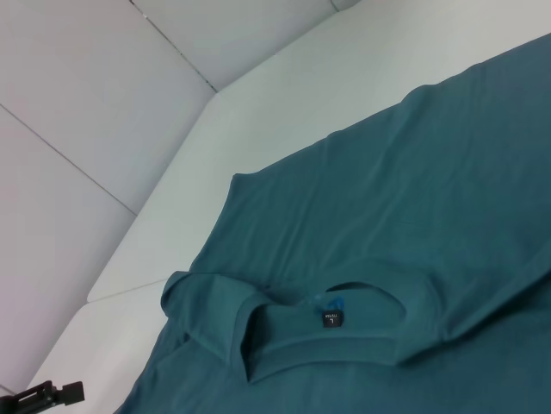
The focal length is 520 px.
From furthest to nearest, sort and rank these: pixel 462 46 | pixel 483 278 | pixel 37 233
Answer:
pixel 37 233 > pixel 462 46 > pixel 483 278

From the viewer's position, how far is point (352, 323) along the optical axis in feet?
1.340

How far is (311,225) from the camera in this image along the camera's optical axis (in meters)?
0.548

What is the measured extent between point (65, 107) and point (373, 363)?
0.850 meters

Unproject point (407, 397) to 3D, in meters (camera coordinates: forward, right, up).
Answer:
(0.329, 0.080, -0.117)

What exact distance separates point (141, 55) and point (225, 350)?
826 mm

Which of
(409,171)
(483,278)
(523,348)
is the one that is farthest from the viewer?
(409,171)

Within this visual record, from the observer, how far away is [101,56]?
107.5 centimetres

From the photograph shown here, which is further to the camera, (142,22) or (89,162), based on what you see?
(142,22)

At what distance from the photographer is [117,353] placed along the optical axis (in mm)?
681

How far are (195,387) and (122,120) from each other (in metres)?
0.724

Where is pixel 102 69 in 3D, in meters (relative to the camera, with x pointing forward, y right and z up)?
(1.071, -0.363, 0.285)

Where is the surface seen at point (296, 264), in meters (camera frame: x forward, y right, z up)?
(0.519, 0.016, -0.055)

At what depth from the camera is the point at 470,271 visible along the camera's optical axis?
361mm

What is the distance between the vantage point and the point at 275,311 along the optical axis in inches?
19.23

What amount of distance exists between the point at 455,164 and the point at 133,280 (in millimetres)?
549

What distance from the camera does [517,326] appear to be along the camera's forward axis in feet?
1.012

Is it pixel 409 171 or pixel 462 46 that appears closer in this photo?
pixel 409 171

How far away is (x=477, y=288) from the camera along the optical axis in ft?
1.139

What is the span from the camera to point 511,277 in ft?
1.098

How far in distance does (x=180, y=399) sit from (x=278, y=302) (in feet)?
0.438

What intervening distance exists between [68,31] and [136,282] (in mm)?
553

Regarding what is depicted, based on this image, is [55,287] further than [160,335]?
Yes
